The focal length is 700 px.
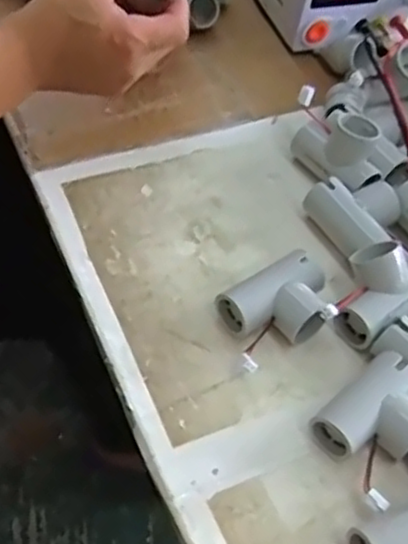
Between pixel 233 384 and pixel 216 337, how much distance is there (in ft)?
0.125

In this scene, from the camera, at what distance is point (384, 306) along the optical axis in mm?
483

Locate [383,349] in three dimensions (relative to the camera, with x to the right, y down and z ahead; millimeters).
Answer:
(119, 52, 470)

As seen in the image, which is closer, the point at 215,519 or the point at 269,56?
the point at 215,519

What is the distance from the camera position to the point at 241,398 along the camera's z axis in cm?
45.9

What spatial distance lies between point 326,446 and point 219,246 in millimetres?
177

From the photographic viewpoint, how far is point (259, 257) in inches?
21.21

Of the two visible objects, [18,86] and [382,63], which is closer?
[18,86]

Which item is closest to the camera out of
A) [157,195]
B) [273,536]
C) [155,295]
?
[273,536]

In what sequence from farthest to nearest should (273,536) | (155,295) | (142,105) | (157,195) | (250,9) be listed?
(250,9) > (142,105) > (157,195) > (155,295) > (273,536)

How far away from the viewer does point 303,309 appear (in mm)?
474

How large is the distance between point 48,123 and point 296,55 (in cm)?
24.9

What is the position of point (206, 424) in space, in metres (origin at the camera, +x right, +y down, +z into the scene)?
(0.001, 0.098, 0.445)

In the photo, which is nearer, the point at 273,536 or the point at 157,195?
the point at 273,536

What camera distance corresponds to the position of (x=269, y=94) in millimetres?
659

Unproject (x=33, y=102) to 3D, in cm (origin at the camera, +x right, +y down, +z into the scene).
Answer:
(-14.5, -14.2, 60.1)

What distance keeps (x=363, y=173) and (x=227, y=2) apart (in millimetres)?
261

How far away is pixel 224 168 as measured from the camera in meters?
0.597

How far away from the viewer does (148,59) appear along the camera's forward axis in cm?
55.2

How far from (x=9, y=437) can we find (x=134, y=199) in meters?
0.787

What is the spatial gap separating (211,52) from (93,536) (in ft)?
2.586

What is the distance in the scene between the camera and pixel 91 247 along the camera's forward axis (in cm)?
52.6

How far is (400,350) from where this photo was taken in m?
0.465
